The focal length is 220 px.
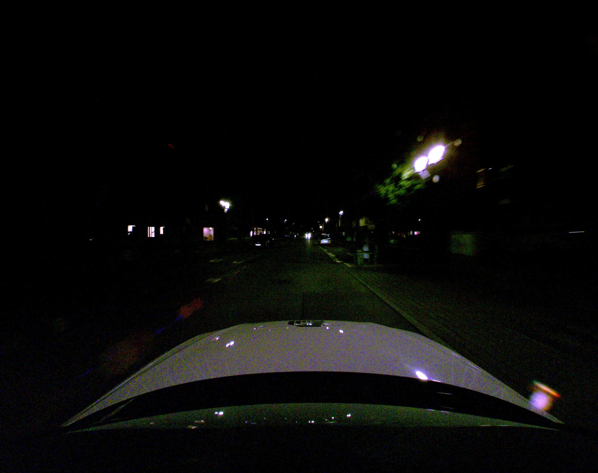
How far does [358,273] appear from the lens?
8888mm

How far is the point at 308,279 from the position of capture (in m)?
7.80

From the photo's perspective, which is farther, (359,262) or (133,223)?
(133,223)

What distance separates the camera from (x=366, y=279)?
25.1 ft

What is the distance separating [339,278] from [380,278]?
141 cm

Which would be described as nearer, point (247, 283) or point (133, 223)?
point (247, 283)

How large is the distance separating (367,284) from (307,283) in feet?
6.20

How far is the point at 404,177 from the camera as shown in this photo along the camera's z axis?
32.1 feet

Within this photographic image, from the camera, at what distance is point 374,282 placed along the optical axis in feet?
23.5

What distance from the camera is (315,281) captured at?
24.9ft

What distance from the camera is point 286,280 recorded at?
7.94m

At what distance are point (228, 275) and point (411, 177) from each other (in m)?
10.0

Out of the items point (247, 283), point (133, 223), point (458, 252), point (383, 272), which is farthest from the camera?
point (133, 223)

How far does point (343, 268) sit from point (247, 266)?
16.5 ft

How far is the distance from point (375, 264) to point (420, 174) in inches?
172

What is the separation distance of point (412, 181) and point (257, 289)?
32.5 ft

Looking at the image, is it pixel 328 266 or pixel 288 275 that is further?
pixel 328 266

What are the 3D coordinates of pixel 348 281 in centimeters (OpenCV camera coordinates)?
(153, 154, 755)

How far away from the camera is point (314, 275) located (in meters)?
8.88

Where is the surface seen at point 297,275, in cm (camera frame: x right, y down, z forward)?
(-22, 156, 883)

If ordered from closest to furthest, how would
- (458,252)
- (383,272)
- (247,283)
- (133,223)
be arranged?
1. (247,283)
2. (383,272)
3. (458,252)
4. (133,223)

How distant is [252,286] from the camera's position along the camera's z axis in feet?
22.8

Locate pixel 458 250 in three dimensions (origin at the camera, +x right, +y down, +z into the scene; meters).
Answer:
(6.99, 0.70, 10.07)
